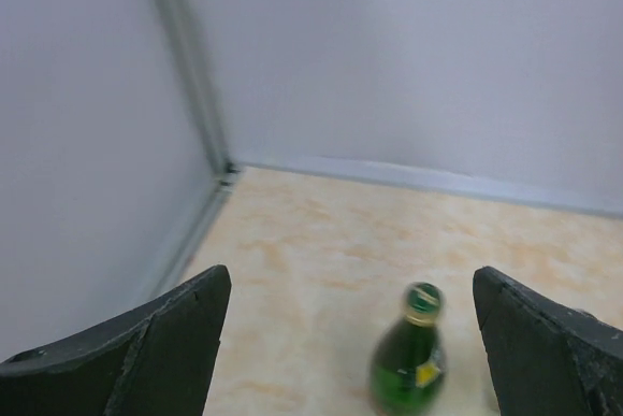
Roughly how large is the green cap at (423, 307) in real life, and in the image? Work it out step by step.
Real span ≈ 2.8 cm
Opposite edges: (423, 283), (423, 325)
Apparent span = 325 - 283 = 42 px
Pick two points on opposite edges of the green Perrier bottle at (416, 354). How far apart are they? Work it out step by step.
Real span ≈ 5.6 cm
Opposite edges: (374, 354), (443, 354)
Apparent span = 443 - 374 = 69 px
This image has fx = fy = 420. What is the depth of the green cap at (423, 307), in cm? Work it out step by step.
Distance = focal length · real span / apparent span = 420 · 2.8 / 42 = 28.0 cm
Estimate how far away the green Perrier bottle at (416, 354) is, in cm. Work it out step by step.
Distance = focal length · real span / apparent span = 420 · 5.6 / 69 = 34.1 cm
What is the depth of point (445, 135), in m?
0.59
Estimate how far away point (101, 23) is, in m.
0.41
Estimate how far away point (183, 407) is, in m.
0.11
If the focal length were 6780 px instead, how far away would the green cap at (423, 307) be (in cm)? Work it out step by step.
Distance = focal length · real span / apparent span = 6780 · 2.8 / 42 = 452.0 cm
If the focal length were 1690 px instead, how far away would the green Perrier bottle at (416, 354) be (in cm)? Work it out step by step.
Distance = focal length · real span / apparent span = 1690 · 5.6 / 69 = 137.2 cm
